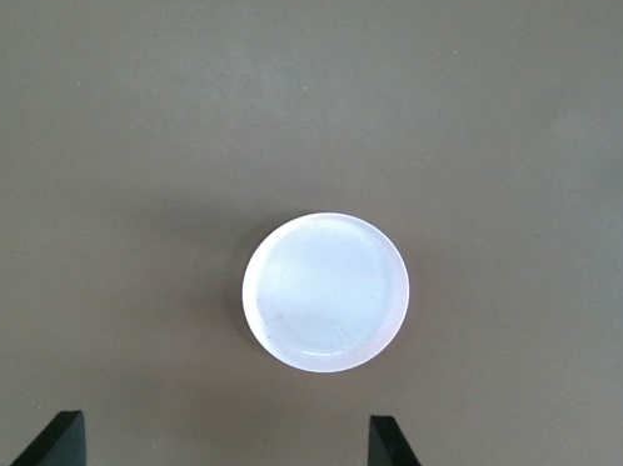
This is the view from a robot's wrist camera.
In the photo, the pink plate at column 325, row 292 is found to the right of the gripper.
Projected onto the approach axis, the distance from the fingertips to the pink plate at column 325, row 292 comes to 0.386 meters.
